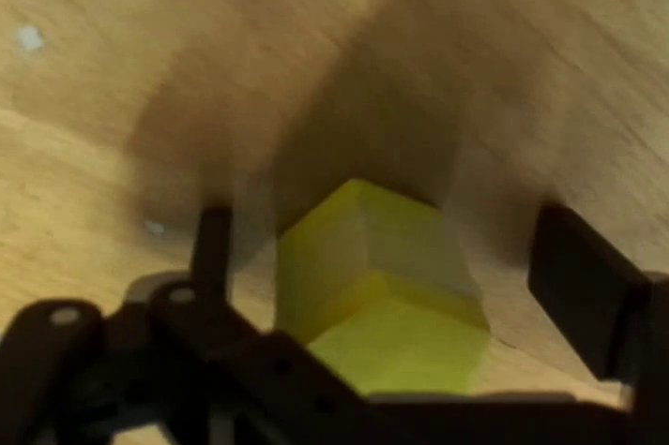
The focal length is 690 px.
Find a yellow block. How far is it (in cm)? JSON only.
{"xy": [386, 292], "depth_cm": 12.1}
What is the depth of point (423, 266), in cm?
13.3
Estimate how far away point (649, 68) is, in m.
0.146
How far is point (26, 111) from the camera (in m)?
0.150
